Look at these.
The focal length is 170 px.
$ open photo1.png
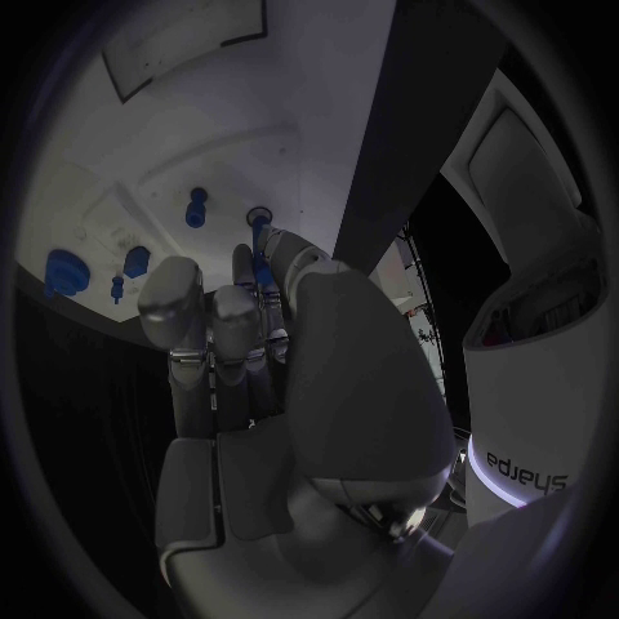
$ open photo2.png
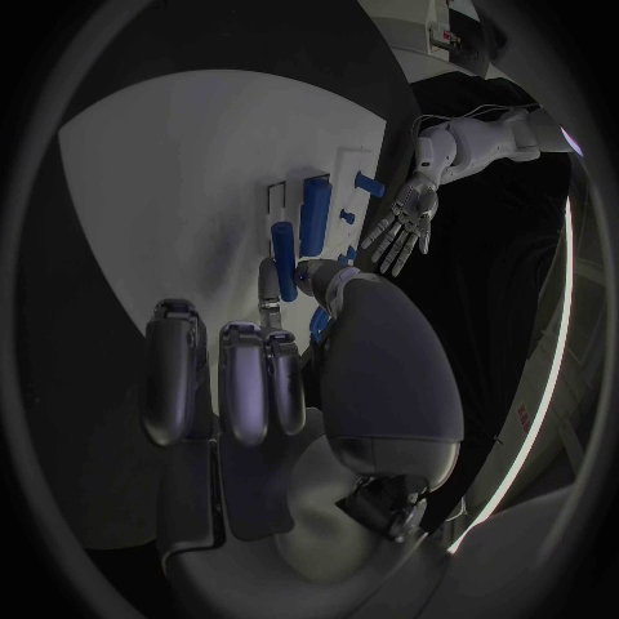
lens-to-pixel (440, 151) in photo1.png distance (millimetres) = 108
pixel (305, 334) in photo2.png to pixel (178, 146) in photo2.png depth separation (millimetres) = 293
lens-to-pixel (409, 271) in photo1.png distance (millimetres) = 2370
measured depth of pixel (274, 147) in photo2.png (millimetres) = 114
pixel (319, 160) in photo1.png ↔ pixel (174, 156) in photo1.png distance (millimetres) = 97
